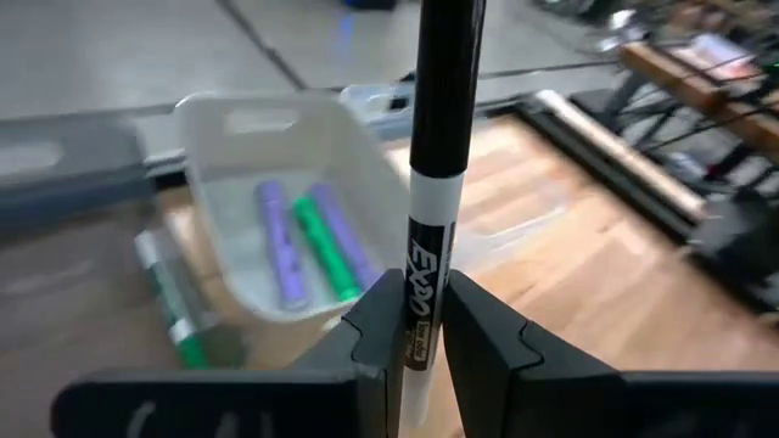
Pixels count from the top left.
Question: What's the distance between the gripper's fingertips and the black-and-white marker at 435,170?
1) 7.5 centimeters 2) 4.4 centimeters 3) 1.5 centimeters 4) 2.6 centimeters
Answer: 2)

